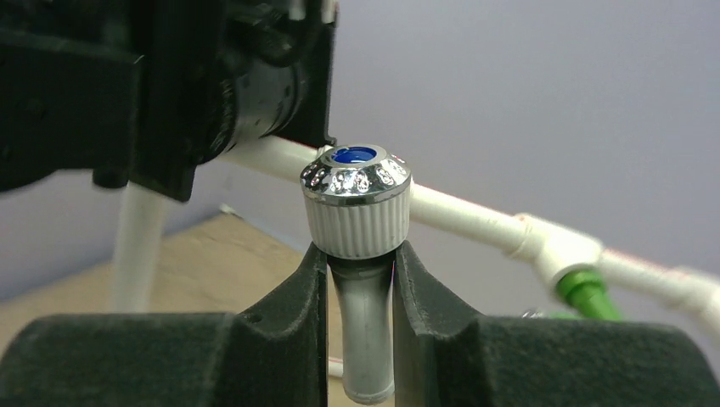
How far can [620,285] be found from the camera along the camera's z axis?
0.898 feet

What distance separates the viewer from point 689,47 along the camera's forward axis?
513 mm

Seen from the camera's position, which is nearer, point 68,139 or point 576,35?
point 68,139

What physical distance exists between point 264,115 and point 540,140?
1.884 ft

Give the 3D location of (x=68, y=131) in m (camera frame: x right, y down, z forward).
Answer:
(-0.082, -0.022, 0.101)

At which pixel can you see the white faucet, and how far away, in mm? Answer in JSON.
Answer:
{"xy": [357, 199], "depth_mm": 108}

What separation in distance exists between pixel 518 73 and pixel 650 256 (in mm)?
380

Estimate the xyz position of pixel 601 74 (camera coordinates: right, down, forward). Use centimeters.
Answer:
(35.9, -20.8, 55.9)

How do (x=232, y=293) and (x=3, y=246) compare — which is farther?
(x=232, y=293)

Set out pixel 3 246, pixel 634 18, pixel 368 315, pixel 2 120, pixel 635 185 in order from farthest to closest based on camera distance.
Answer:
pixel 635 185 > pixel 634 18 > pixel 3 246 > pixel 368 315 > pixel 2 120

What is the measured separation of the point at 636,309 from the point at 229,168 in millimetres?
874

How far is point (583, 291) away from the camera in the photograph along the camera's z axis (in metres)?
0.22

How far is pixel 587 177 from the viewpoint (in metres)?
0.61

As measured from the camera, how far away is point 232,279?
676 millimetres

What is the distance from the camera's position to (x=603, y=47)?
547 millimetres

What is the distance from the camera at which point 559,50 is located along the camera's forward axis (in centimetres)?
56.9

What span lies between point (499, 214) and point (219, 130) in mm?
188

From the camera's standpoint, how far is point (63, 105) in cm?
9.7
